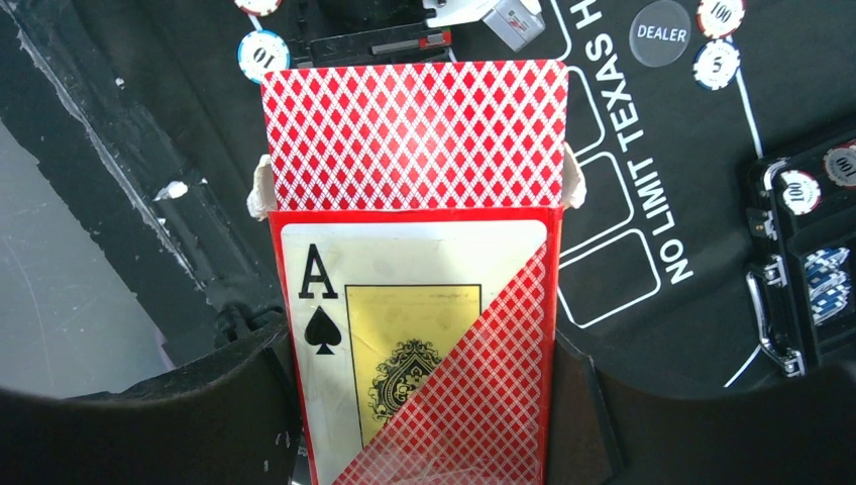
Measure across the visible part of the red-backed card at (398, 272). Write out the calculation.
Physical span: about 6.2 cm
Opposite edges: (280, 272), (555, 272)
Span in pixels = 555 - 280 = 275 px
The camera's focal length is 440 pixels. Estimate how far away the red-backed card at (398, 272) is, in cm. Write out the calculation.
Depth = focal length * physical span / span in pixels = 440 * 6.2 / 275 = 9.9 cm
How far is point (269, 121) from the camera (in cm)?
9.2
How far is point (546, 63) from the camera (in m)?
0.084
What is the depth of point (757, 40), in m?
0.368
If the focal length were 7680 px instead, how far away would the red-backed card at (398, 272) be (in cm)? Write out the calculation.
Depth = focal length * physical span / span in pixels = 7680 * 6.2 / 275 = 173.1 cm
